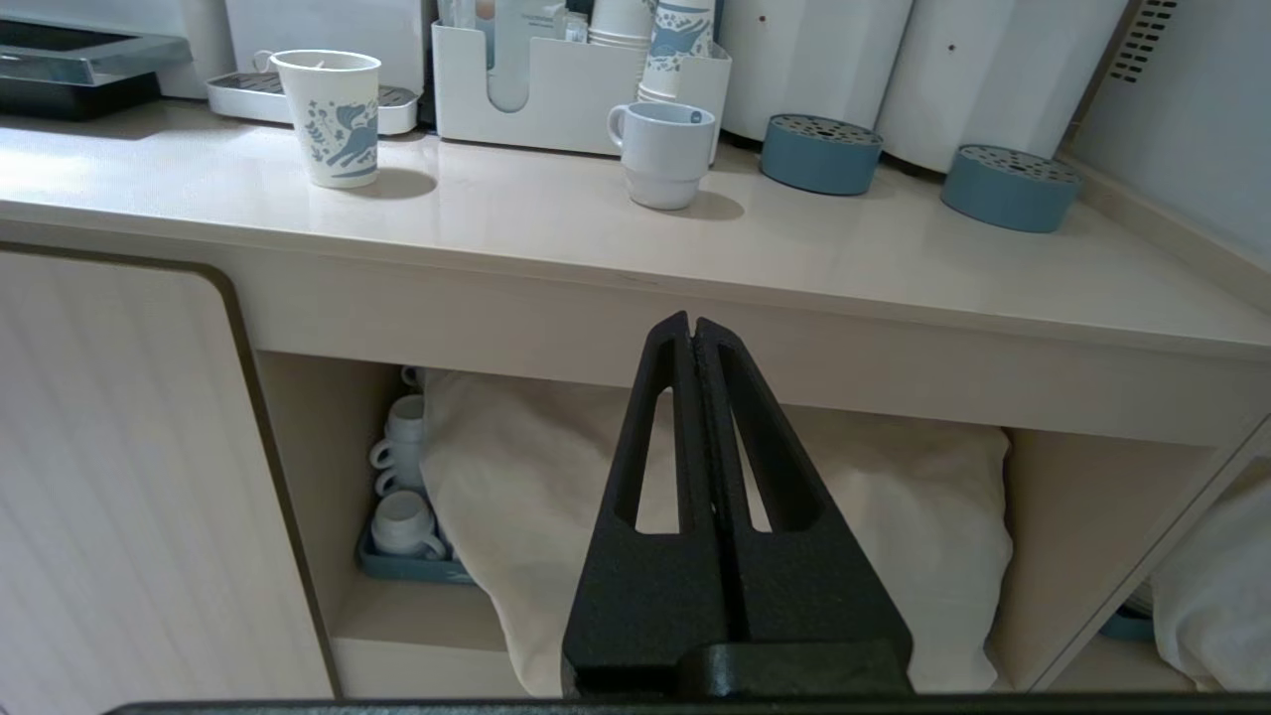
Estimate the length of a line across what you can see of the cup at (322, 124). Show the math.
True size ~ 10.6 cm
Opposite edges: (321, 185), (325, 50)
Size in pixels = sqrt((325 - 321)**2 + (185 - 50)**2) = 135 px
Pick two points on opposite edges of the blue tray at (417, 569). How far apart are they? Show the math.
True size ~ 11.9 cm
Opposite edges: (358, 546), (451, 583)
Size in pixels = sqrt((451 - 358)**2 + (583 - 546)**2) = 100 px
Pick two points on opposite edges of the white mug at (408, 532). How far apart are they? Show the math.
True size ~ 7.3 cm
Opposite edges: (406, 555), (414, 493)
Size in pixels = sqrt((414 - 406)**2 + (555 - 493)**2) = 63 px
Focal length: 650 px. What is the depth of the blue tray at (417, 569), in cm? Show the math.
Distance = focal length * true size / size in pixels = 650 * 11.9 / 100 = 77.3 cm
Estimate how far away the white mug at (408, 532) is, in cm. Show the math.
Distance = focal length * true size / size in pixels = 650 * 7.3 / 63 = 75.3 cm
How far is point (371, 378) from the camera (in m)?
0.77
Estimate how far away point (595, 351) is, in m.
0.49
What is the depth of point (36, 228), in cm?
43.8
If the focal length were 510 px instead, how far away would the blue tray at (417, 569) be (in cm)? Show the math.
Distance = focal length * true size / size in pixels = 510 * 11.9 / 100 = 60.7 cm
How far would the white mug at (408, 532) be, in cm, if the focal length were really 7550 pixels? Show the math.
Distance = focal length * true size / size in pixels = 7550 * 7.3 / 63 = 874.8 cm
